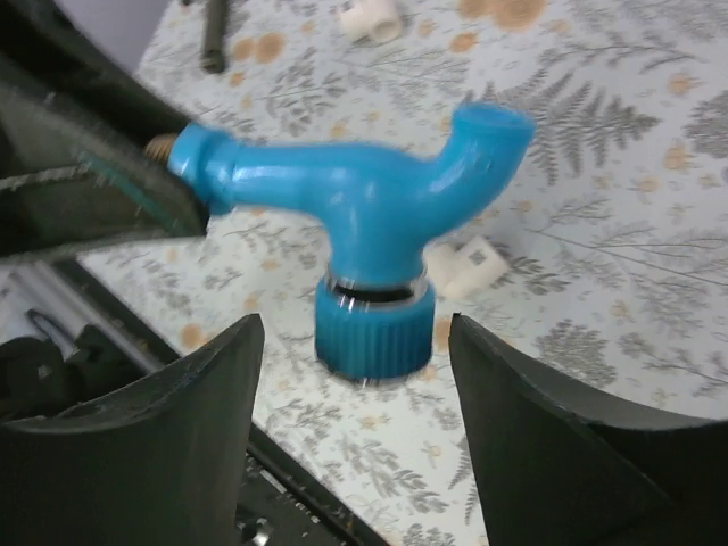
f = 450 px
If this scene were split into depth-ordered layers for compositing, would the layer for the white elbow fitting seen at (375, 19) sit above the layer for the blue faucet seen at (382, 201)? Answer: No.
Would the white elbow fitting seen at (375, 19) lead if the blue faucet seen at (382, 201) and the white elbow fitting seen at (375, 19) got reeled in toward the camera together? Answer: No.
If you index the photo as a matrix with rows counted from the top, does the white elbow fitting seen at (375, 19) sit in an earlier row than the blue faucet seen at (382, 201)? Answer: Yes.
